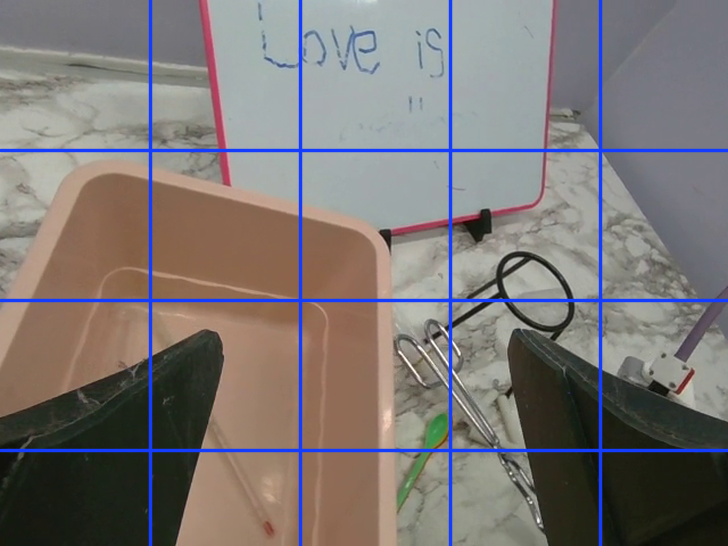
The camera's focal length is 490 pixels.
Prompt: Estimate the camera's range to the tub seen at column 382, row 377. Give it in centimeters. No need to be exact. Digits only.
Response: 31

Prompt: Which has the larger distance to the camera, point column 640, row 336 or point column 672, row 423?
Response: point column 640, row 336

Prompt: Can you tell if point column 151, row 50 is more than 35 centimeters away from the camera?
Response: Yep.

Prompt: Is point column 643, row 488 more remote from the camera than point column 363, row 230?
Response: Nope.

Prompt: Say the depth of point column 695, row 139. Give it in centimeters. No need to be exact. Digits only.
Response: 76

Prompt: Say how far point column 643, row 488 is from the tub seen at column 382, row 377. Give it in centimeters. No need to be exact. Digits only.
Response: 24

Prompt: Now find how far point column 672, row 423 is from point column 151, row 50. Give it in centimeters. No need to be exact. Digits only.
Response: 65

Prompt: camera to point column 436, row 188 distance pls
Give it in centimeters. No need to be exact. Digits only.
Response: 56

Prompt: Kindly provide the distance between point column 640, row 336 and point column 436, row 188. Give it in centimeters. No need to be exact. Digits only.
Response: 35

